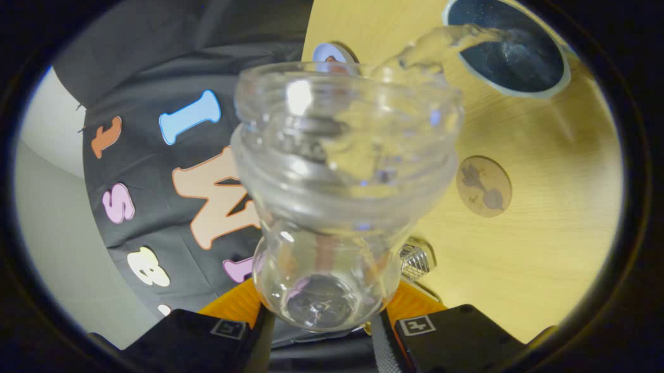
How far is the spot at pixel column 226, row 221 from me, looking through this camera?
715 mm.
What's the distance to the spot at pixel column 184, row 292 from the camera position?
657 mm.
Straight-line distance, the spot at pixel column 398, row 46 to the spot at pixel column 452, row 306?
603 mm.
